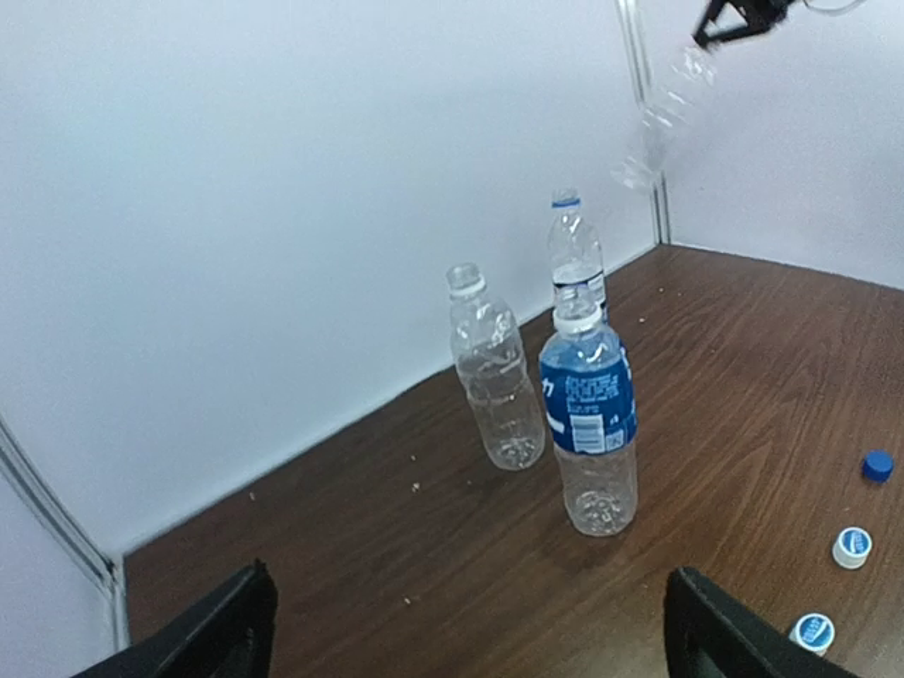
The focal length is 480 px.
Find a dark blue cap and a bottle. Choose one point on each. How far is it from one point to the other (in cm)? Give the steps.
Dark blue cap: pixel (873, 462), depth: about 31.4 cm
Bottle: pixel (488, 352), depth: about 39.9 cm
Difference across the image: about 36.7 cm
Depth difference = 39.9 - 31.4 = 8.5 cm
Distance = sqrt(difference across the image^2 + depth difference^2) = sqrt(36.7^2 + 8.5^2) = 37.7 cm
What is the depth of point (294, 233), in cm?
54.3
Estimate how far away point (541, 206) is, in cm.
75.9
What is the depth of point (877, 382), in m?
0.408
